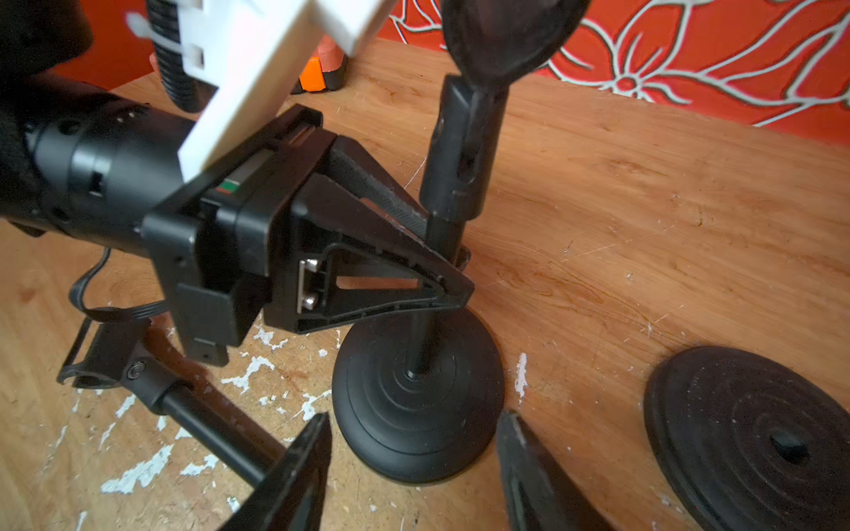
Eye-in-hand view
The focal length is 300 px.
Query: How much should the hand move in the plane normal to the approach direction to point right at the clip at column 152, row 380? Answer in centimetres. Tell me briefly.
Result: Move the gripper 17.1 cm left and 6.3 cm down.
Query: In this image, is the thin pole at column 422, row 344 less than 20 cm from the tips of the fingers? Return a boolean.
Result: True
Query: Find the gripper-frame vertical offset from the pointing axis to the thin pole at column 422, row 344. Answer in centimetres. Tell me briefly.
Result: The gripper should go 3.0 cm down.
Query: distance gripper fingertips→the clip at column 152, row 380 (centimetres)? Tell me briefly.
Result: About 19.6 cm.
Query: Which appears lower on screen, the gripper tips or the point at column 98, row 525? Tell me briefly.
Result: In the picture, the point at column 98, row 525 appears lower than the gripper tips.
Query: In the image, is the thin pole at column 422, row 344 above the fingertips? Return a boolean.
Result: True.
